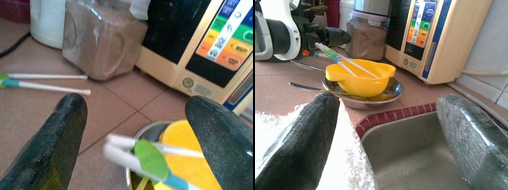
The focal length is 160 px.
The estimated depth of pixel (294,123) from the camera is 63 mm.
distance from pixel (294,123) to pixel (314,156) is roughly 16 mm
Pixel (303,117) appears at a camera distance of 67 mm.
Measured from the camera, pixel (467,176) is 68 mm away.
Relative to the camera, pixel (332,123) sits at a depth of 83 mm.
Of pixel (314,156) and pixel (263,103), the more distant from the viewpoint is pixel (263,103).
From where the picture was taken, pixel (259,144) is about 164 mm away.
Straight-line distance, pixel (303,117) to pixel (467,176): 76 mm.
